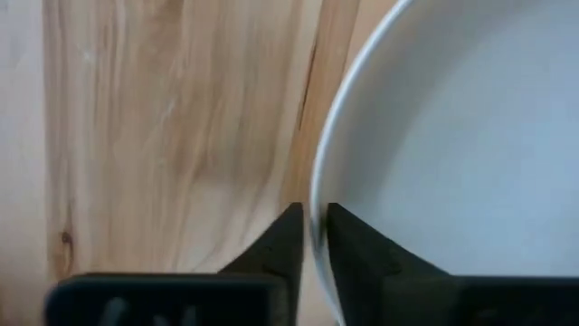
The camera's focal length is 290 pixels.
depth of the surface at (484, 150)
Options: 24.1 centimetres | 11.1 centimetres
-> 11.1 centimetres
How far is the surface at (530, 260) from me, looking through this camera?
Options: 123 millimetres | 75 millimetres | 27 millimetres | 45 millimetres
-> 123 millimetres
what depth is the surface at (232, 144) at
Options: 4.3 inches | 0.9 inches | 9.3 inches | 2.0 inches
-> 4.3 inches
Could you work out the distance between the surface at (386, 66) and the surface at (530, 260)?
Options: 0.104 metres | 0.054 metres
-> 0.104 metres
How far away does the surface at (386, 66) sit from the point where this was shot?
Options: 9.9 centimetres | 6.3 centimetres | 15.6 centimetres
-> 9.9 centimetres
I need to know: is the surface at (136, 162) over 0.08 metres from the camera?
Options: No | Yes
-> Yes
